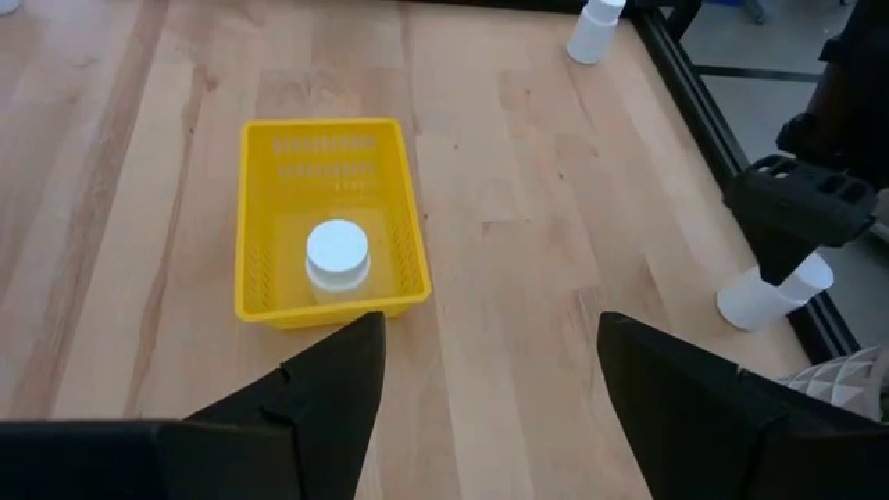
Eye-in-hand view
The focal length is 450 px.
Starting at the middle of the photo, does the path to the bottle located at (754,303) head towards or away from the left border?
away from

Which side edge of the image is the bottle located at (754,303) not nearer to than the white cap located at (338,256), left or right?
left

